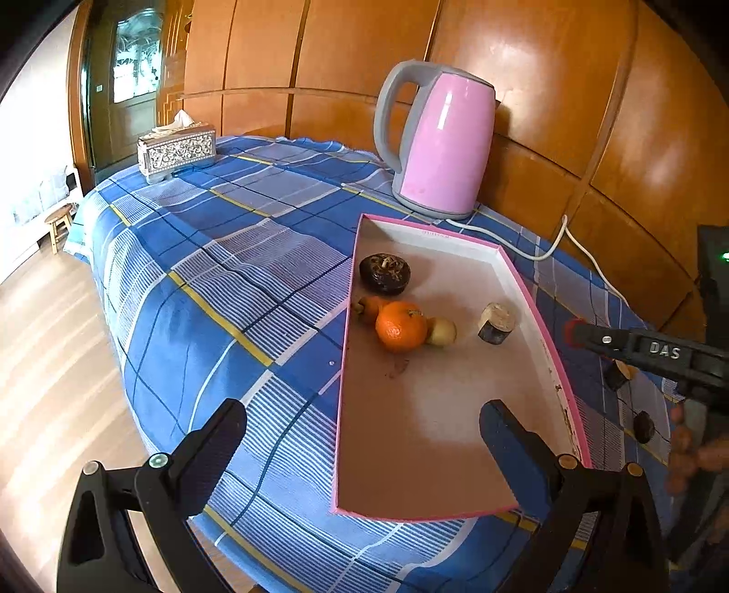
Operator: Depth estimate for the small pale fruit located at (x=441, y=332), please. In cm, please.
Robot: 20.8
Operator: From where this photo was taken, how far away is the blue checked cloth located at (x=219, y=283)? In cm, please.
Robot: 23.3
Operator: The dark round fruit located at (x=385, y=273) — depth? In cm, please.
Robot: 24.4
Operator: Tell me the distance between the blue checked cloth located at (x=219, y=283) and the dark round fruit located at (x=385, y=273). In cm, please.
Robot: 15.3
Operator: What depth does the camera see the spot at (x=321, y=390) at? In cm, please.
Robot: 18.1
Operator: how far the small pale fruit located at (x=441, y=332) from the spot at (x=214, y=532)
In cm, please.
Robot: 24.8
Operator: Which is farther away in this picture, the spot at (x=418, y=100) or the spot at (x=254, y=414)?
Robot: spot at (x=418, y=100)
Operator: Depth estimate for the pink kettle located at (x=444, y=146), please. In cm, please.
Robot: 32.9
